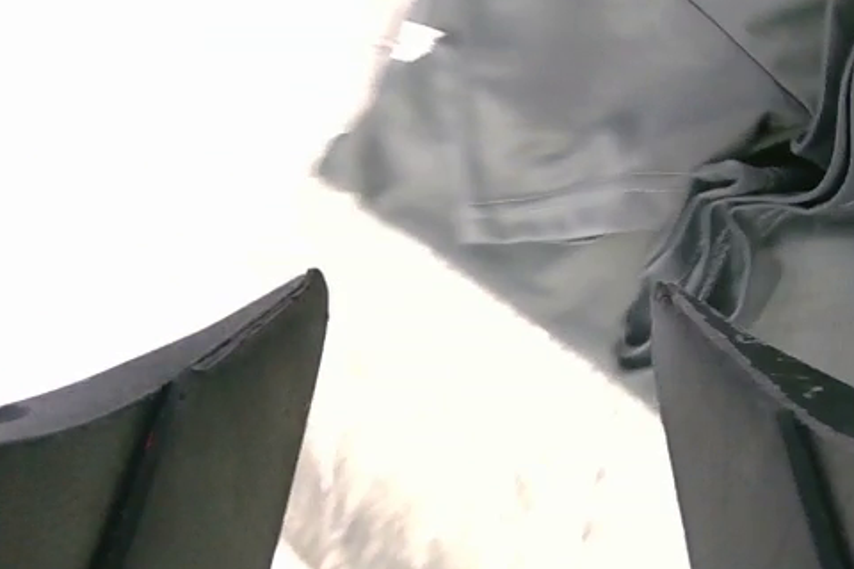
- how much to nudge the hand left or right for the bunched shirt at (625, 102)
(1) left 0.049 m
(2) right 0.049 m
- (2) right 0.049 m
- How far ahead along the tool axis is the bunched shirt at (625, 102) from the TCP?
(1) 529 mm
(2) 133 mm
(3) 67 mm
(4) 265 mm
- (2) 133 mm
